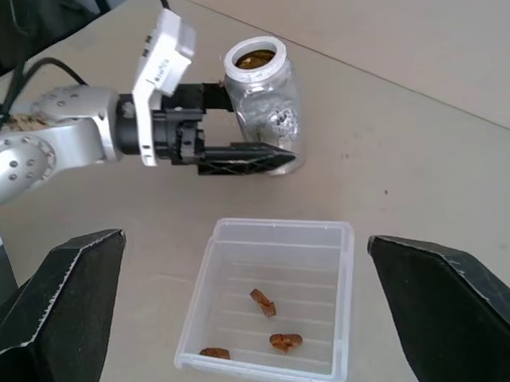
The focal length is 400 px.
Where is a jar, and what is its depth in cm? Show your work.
Pixel: (259, 75)
Opposite edges: (236, 112), (298, 99)
Span in the image = sqrt((298 - 236)^2 + (112 - 99)^2) = 63 px
Real span: about 5.2 cm
Distance from the camera = focal length * real span / span in the image = 400 * 5.2 / 63 = 33.0 cm
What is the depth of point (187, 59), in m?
0.261
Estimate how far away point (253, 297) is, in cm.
29.9
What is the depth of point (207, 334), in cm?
29.5
